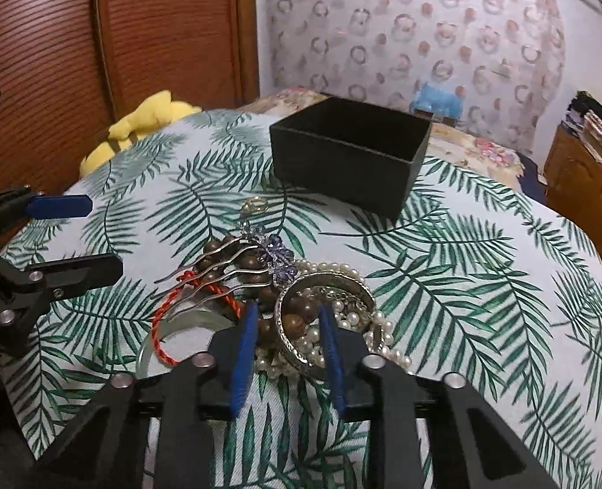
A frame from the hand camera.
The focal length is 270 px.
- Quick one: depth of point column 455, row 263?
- About 0.187 meters.
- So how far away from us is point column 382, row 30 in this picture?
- About 1.439 meters.
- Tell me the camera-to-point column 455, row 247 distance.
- About 0.198 meters.
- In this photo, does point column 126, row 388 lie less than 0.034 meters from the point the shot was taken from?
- Nope.
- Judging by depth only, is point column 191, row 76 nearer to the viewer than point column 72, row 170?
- Nope.
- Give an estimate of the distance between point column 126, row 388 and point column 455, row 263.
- About 0.215 meters.
